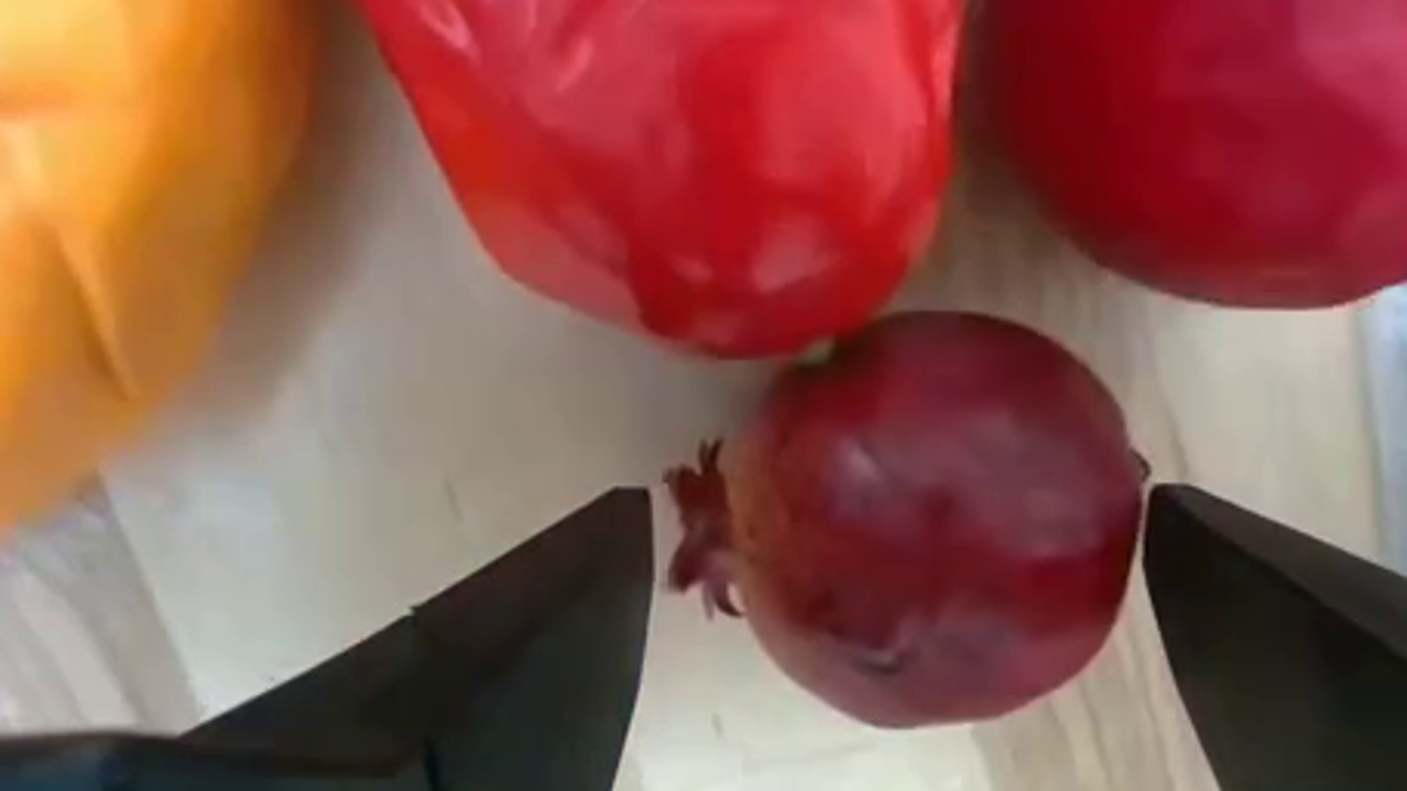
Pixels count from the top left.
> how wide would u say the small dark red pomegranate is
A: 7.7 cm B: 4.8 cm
B
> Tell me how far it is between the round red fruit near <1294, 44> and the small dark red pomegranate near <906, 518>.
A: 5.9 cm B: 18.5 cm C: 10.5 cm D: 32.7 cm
A
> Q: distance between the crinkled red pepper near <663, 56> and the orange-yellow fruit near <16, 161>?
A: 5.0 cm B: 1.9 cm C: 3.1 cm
A
